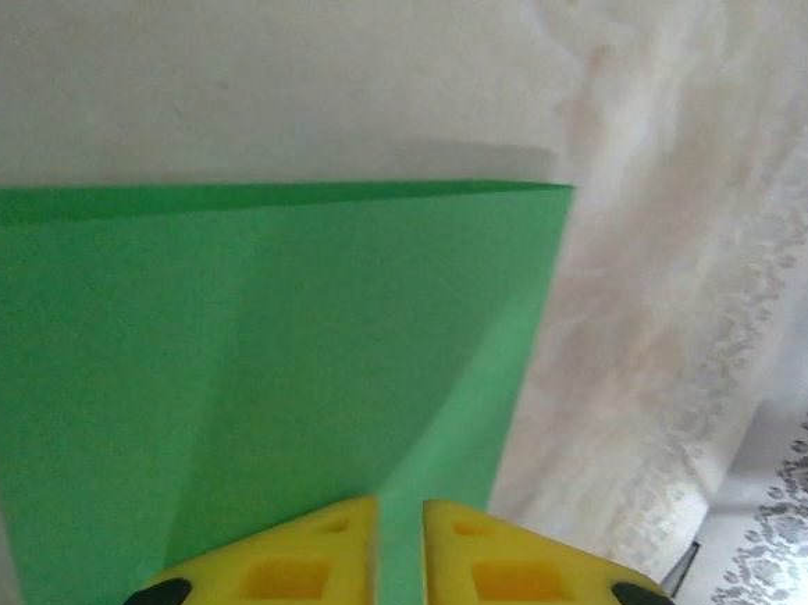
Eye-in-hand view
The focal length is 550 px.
The hand-frame displacement from the fingertips to the green paper @ (219, 370) is 2.2 cm left, 3.8 cm up and 1.2 cm back.
